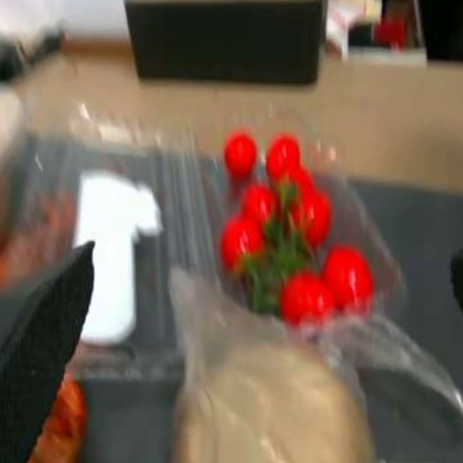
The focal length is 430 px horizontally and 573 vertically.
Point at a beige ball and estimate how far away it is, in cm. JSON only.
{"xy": [273, 442], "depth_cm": 14.4}
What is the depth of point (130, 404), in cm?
21.3
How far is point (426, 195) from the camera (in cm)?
32.9
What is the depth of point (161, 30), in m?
0.499
